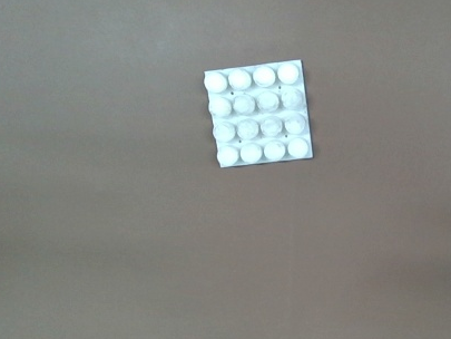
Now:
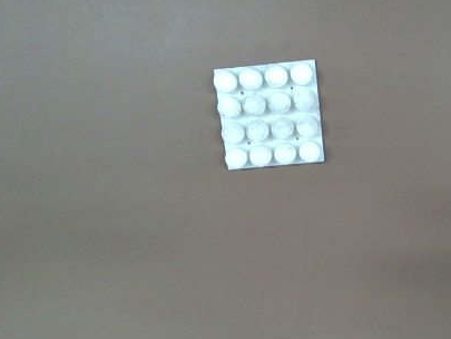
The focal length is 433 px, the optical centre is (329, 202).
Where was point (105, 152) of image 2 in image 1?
[102, 153]
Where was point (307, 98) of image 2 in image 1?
[294, 97]
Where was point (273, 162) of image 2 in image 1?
[263, 159]
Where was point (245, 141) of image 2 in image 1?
[236, 139]
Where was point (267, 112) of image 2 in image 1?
[257, 110]
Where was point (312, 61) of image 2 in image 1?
[298, 61]
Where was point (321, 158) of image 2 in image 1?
[309, 155]
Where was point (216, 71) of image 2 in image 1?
[207, 73]
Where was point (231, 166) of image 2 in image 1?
[223, 164]
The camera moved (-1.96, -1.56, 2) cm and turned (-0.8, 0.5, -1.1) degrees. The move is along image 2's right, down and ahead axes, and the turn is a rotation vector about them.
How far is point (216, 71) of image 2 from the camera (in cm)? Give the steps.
Match in image 1: (207, 73)
Lens distortion: small
Corrected for the turn = (207, 73) rotated by (0.8, -0.5, 1.1) degrees = (205, 64)
Parallax in x = 205 − 216 = -11 px
Pixels from centre = 205 − 329 = -124 px
Depth = (focal length × move right − pixels from centre × move ahead) ÷ parallax = (433 × (-1.96) − (-124) × 2) ÷ (-11) = (-848.68 − (-248)) ÷ (-11) = -600.68 ÷ (-11) = 54.6 cm
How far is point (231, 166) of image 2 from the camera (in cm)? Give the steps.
Match in image 1: (223, 164)
Lens distortion: small
Corrected for the turn = (223, 164) rotated by (0.8, -0.5, 1.1) degrees = (220, 156)
Parallax in x = 220 − 231 = -11 px
Pixels from centre = 220 − 329 = -109 px
Depth = (focal length × move right − pixels from centre × move ahead) ÷ parallax = (433 × (-1.96) − (-109) × 2) ÷ (-11) = (-848.68 − (-218)) ÷ (-11) = -630.68 ÷ (-11) = 57.3 cm
